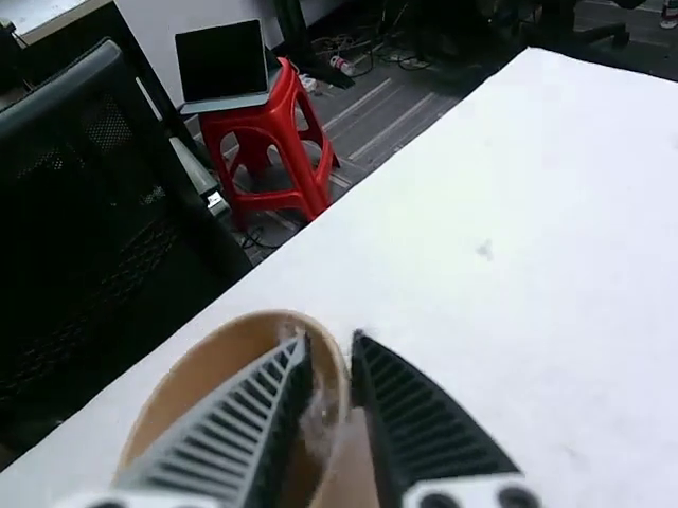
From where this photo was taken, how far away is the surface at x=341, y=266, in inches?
15.2 inches.
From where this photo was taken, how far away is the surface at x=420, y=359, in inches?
13.0 inches.
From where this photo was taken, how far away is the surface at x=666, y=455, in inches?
10.8 inches.
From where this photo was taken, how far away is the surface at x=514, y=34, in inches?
53.3 inches.
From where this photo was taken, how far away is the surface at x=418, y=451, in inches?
3.4 inches.
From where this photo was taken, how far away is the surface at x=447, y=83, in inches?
56.6 inches.
